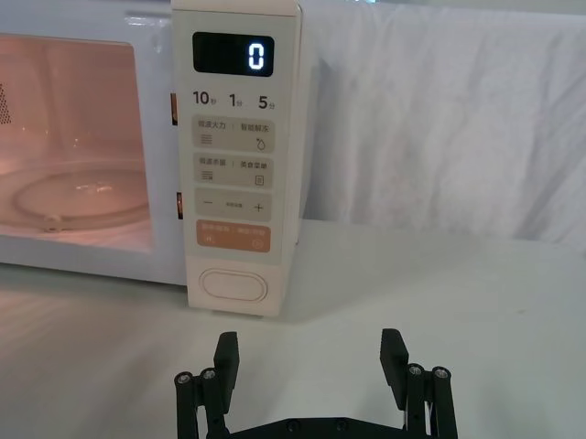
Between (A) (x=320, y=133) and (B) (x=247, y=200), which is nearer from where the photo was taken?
(B) (x=247, y=200)

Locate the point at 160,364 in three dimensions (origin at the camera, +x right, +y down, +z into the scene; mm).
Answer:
(-100, 108, 272)

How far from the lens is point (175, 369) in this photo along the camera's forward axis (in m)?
0.269

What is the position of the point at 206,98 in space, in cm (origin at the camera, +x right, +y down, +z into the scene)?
(-5.8, -8.3, 24.0)

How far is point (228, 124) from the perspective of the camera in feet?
0.808

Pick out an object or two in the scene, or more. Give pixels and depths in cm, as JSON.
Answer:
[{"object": "control panel", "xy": [234, 283], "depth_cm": 29.8}, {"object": "display", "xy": [258, 56], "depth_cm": 22.7}]

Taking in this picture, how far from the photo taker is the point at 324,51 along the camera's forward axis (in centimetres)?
52.3

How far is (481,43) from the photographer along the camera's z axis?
502mm

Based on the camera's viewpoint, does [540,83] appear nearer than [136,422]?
No

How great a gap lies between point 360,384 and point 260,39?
251mm

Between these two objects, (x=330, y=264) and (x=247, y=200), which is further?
(x=330, y=264)

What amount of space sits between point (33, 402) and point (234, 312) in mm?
149

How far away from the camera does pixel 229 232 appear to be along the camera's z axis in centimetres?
27.9

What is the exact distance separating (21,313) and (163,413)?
6.78 inches

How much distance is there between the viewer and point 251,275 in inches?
11.55

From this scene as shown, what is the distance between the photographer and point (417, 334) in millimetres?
326

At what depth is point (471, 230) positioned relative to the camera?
1.986ft

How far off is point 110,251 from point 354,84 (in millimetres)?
406
